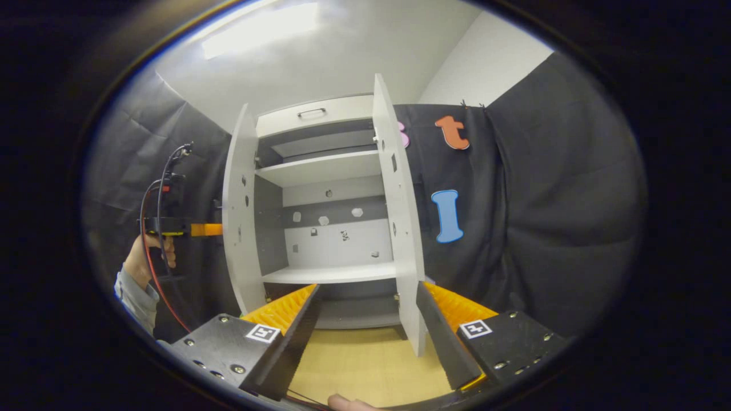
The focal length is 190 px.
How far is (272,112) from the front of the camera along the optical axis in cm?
62.8

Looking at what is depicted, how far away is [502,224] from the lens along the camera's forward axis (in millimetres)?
762

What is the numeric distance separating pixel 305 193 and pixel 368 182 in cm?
31.5

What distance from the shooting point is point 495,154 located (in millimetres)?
768

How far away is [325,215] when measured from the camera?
2.827ft

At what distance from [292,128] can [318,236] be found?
560 mm

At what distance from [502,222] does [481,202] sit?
174mm

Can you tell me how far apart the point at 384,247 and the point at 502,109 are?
3.495 feet

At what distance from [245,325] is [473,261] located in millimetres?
1002

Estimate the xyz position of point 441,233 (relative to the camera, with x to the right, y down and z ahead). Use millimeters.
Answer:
(370, 130, 845)

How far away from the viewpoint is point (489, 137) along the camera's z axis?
0.779 meters

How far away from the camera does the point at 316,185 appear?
0.872 meters

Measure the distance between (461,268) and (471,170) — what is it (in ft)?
1.911

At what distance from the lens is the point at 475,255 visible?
80.5 centimetres

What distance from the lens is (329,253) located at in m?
0.834

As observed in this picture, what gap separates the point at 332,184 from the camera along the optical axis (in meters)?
0.873

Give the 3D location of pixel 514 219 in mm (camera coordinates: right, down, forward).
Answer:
(745, 54, 704)

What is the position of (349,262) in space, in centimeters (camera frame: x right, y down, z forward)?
(-8.2, 27.9, 82.8)
